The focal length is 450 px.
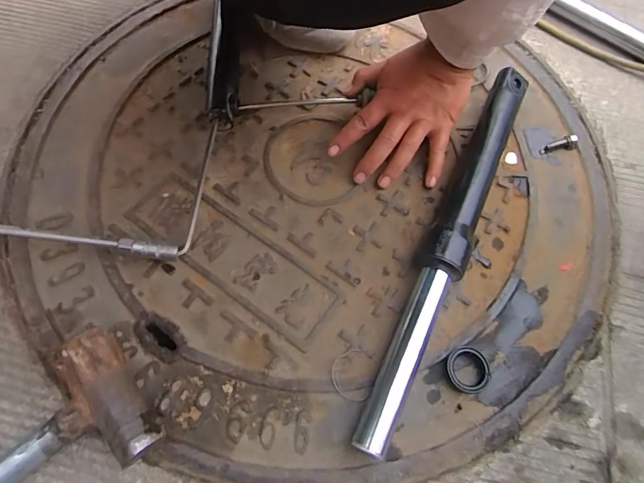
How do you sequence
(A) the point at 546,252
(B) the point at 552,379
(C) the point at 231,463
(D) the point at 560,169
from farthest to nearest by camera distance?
(D) the point at 560,169
(A) the point at 546,252
(B) the point at 552,379
(C) the point at 231,463

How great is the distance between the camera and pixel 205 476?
343 mm

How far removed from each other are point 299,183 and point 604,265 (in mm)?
307

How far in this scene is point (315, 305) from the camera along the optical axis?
1.324ft

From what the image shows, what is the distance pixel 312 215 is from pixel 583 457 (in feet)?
0.977

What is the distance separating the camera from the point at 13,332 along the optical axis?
1.237 feet

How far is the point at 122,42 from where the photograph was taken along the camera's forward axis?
1.686 feet

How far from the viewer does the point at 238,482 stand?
34.5cm

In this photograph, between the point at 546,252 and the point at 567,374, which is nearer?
the point at 567,374

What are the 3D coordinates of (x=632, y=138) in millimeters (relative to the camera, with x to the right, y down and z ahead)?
(345, -115, 484)

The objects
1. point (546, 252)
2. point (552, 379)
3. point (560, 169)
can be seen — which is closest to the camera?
point (552, 379)

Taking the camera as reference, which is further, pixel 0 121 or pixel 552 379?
pixel 0 121

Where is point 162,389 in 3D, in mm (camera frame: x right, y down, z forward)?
(-127, 117, 369)

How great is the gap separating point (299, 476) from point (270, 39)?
45.6 centimetres

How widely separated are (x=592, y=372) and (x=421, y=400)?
5.86 inches

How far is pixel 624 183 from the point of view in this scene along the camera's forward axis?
46.6 centimetres

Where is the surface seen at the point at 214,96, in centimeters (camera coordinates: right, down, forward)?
(-11.0, -14.9, 44.8)

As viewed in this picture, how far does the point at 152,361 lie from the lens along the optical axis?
376 millimetres

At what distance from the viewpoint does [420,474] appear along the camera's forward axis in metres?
0.351

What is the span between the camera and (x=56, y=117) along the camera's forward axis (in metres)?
0.470

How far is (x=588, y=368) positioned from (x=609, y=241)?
0.133 metres

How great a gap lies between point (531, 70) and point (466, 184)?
224 millimetres
